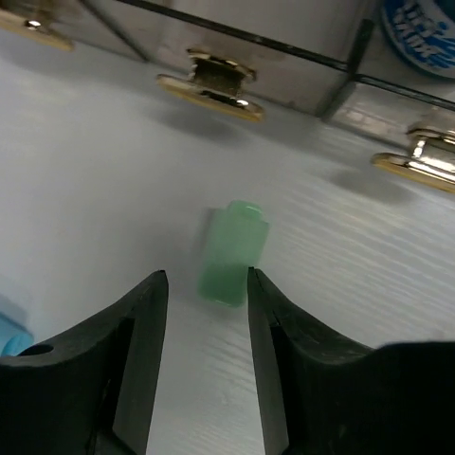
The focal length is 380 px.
**Left of the end effector or right of it, where's the green marker?**
right

**Give the along-axis distance from the fingertip plane to the bluish jar.**
3.7 centimetres

**Compared with the jaws, is the bluish jar on the left or the right?**
right

**How far forward until the jaws are level with the green marker?**
1.7 centimetres

